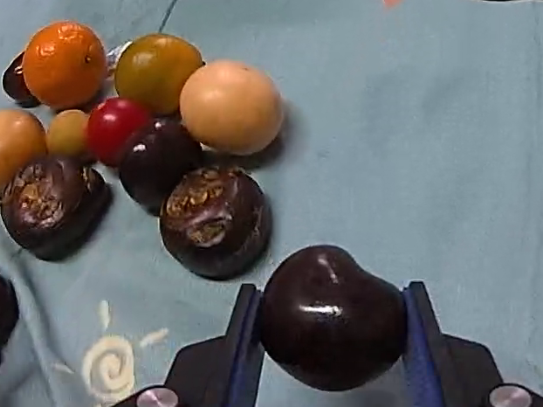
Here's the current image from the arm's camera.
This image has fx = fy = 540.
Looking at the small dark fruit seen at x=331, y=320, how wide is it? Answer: approx. 3.2 centimetres
